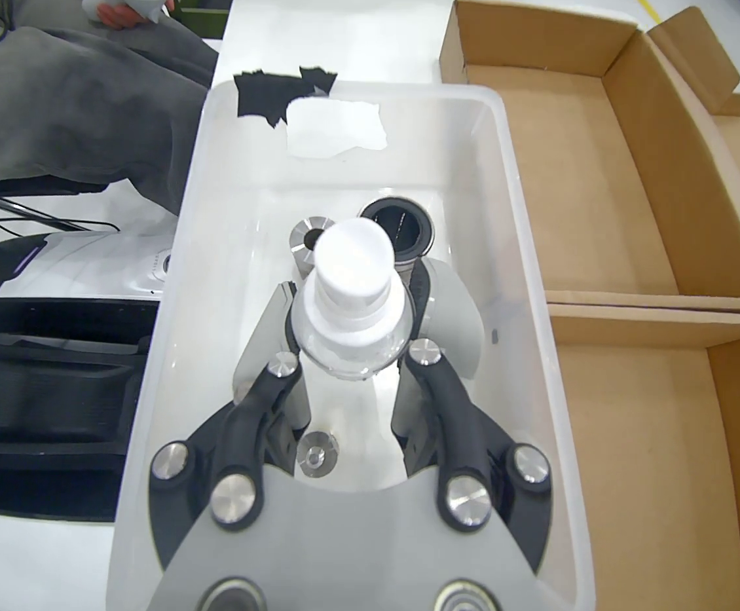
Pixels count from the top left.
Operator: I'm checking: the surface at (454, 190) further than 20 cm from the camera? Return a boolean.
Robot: true
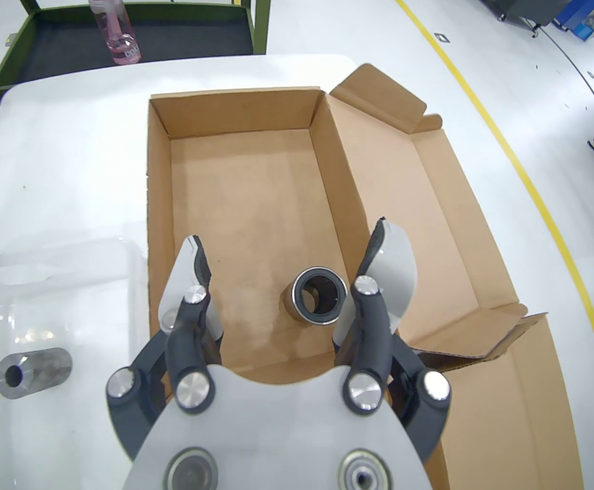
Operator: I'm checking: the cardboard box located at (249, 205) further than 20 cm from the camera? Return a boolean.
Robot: true
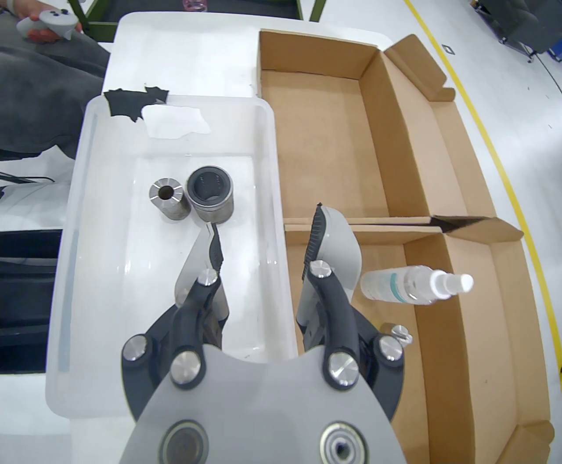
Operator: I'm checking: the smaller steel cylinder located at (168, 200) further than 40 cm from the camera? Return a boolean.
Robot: false
